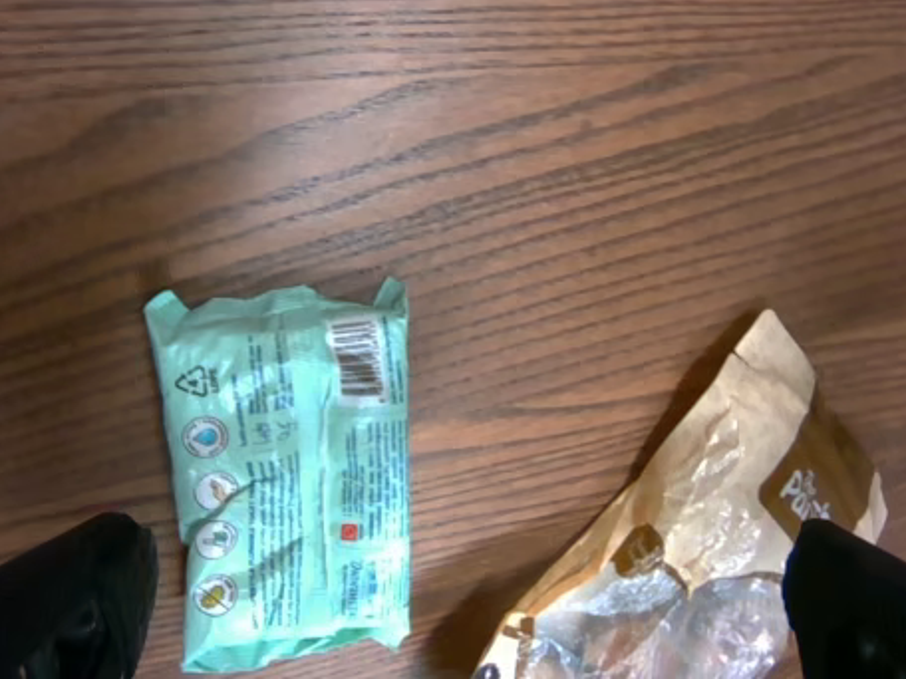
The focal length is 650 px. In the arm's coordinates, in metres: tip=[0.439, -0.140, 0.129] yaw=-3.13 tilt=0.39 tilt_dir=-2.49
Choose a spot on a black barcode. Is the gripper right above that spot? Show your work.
Black barcode: at (354, 332)
Going straight down, the gripper lands at: (337, 353)
Error right in the image ≈ 0.006 m
Error up in the image ≈ 0.006 m
Image right, in the arm's axes = (cos(yaw), sin(yaw)) = (cos(-3.13), sin(-3.13)) = (-1.000, -0.012)
Image up, in the arm's axes = (-sin(yaw), cos(yaw)) = (0.012, -1.000)
Move = error right × image right + error up × image up = 0.006 × (-1.000, -0.012) + 0.006 × (0.012, -1.000) = (-0.006, -0.006) m
Target = tip + move = (0.439, -0.140) + (-0.006, -0.006) = (0.433, -0.146) m
Length of the move = √((-0.006)² + (-0.006)²) = 0.008 m
Lined up (within 0.02 m)? 0.008 < 0.02, so yes
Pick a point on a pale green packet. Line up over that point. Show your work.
Pale green packet: at (283, 368)
Going straight down, the gripper lands at: (337, 353)
Error right in the image ≈ -0.017 m
Error up in the image ≈ -0.003 m
Image right, in the arm's axes = (cos(yaw), sin(yaw)) = (cos(-3.13), sin(-3.13)) = (-1.000, -0.012)
Image up, in the arm's axes = (-sin(yaw), cos(yaw)) = (0.012, -1.000)
Move = error right × image right + error up × image up = -0.017 × (-1.000, -0.012) + (-0.003) × (0.012, -1.000) = (0.017, 0.003) m
Target = tip + move = (0.439, -0.140) + (0.017, 0.003) = (0.456, -0.137) m
Length of the move = √(0.017² + 0.003²) = 0.017 m
Lined up already (within 0.02 m)? 0.017 < 0.02, so yes
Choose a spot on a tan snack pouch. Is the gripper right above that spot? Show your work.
Tan snack pouch: at (759, 467)
Going straight down, the gripper lands at: (337, 353)
Error right in the image ≈ 0.164 m
Error up in the image ≈ -0.057 m
Image right, in the arm's axes = (cos(yaw), sin(yaw)) = (cos(-3.13), sin(-3.13)) = (-1.000, -0.012)
Image up, in the arm's axes = (-sin(yaw), cos(yaw)) = (0.012, -1.000)
Move = error right × image right + error up × image up = 0.164 × (-1.000, -0.012) + (-0.057) × (0.012, -1.000) = (-0.165, 0.055) m
Target = tip + move = (0.439, -0.140) + (-0.165, 0.055) = (0.274, -0.085) m
Length of the move = √((-0.165)² + 0.055²) = 0.174 m
Lined up (within 0.02 m)? 0.174 ≥ 0.02, so no
